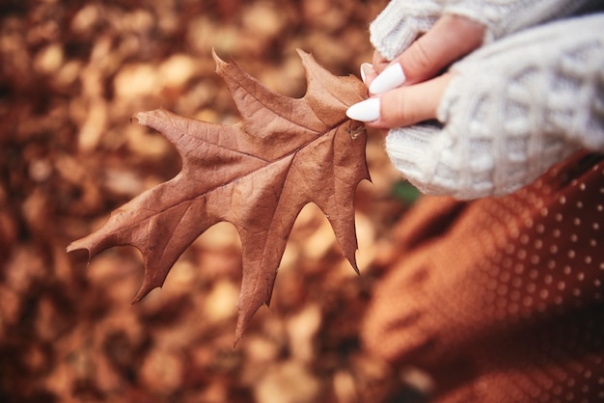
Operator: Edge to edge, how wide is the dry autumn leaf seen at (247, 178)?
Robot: 0.110 metres
